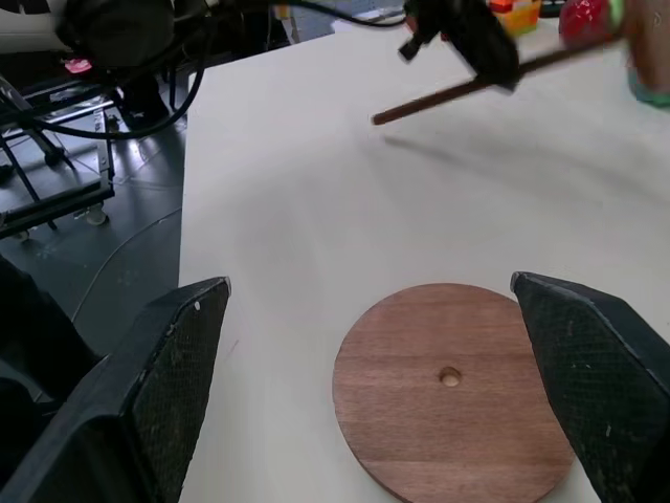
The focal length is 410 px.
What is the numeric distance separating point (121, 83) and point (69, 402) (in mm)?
294

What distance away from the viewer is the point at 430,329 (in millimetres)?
267

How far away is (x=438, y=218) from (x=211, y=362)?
29.0 centimetres

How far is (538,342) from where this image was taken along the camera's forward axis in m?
0.09

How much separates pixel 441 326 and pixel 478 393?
48mm

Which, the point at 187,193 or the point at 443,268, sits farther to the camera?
the point at 187,193

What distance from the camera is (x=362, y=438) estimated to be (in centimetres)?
22.9

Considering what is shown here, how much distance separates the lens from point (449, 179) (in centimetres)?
38.2

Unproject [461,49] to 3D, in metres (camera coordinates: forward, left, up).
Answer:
(0.319, -0.102, 0.156)

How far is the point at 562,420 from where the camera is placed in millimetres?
80

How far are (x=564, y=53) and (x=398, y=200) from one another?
0.550ft

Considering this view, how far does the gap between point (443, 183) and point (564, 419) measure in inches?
12.58

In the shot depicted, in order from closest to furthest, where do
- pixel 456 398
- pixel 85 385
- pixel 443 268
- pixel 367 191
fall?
pixel 85 385, pixel 456 398, pixel 443 268, pixel 367 191

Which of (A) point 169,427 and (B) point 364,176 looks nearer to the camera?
(A) point 169,427

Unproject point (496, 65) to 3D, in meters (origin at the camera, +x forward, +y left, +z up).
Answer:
(0.312, -0.126, 0.141)

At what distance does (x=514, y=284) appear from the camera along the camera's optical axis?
10.4 centimetres

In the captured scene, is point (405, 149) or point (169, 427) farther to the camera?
point (405, 149)

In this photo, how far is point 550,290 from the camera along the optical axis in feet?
0.28

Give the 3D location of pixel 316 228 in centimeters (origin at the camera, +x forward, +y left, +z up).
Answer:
(36.4, 1.1, 2.0)

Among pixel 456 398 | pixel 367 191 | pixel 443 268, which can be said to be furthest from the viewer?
pixel 367 191

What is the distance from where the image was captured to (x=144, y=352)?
6.5 cm

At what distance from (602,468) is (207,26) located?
333 mm

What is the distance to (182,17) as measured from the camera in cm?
28.1
